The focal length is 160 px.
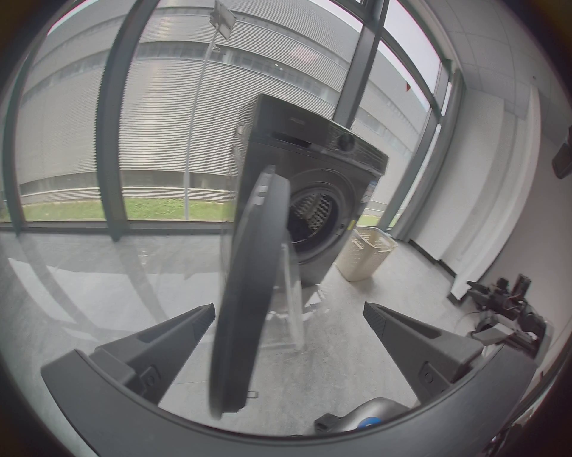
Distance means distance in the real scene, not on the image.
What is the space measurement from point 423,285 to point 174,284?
7.125 ft

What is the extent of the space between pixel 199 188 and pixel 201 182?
49 millimetres

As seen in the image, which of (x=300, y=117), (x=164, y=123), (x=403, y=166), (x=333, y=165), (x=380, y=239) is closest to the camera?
(x=300, y=117)

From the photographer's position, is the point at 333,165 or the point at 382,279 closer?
the point at 333,165

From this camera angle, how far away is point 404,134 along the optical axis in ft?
4.299

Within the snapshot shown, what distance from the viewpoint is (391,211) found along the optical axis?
6.412ft

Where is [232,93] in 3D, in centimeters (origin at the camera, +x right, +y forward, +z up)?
(-30.0, 68.7, 77.6)

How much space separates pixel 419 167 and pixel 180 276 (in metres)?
2.781

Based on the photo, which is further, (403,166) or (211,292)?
(403,166)

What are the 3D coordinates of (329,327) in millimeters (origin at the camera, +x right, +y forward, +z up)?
(241, 725, -530)

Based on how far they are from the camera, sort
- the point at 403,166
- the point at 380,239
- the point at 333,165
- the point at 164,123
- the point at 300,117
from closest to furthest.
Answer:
the point at 300,117 < the point at 333,165 < the point at 164,123 < the point at 380,239 < the point at 403,166

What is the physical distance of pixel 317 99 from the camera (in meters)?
0.874

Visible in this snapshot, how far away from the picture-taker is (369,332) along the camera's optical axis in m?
0.730

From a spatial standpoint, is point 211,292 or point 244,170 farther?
point 211,292

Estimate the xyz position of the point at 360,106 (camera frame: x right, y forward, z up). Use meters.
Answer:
(0.597, 0.956, 0.969)

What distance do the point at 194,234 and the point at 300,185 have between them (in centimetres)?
91.7

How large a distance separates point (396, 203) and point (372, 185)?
1.748 m

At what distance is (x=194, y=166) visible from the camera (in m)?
0.855

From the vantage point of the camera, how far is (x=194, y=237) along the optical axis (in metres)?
1.009

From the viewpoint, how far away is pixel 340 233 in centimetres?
71.9

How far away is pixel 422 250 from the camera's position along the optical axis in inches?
76.58

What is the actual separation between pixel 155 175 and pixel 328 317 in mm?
1343

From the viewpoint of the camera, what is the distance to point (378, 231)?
1.182m
